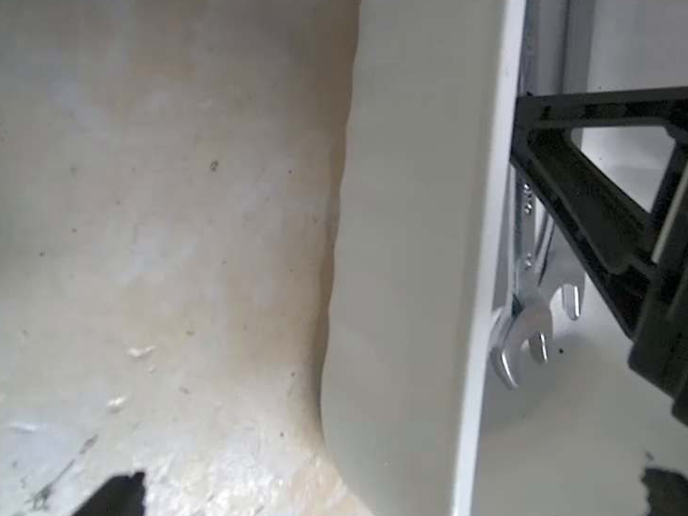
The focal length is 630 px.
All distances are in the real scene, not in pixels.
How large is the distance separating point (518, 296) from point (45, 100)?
6.39 inches

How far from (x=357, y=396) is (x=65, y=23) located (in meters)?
0.10

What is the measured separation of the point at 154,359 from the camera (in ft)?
0.51

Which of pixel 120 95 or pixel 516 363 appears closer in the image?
pixel 120 95

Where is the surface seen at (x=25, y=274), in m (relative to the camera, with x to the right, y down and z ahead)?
(-0.063, 0.002, 0.137)

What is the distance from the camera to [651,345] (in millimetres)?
131

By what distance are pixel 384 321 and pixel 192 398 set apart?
51 mm

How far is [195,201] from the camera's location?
154 millimetres

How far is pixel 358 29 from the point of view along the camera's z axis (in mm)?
170

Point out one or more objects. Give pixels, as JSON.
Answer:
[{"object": "box wall", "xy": [413, 70]}]

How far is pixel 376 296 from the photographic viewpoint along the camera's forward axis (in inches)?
5.97

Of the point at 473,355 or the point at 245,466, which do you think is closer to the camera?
the point at 473,355

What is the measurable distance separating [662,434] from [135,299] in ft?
0.58

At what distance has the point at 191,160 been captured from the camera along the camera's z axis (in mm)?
151

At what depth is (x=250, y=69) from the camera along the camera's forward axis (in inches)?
6.05

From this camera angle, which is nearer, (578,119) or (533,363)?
(578,119)

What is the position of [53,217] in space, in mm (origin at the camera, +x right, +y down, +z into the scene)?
(-59, -9, 137)

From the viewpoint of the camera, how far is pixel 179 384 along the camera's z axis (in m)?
0.16
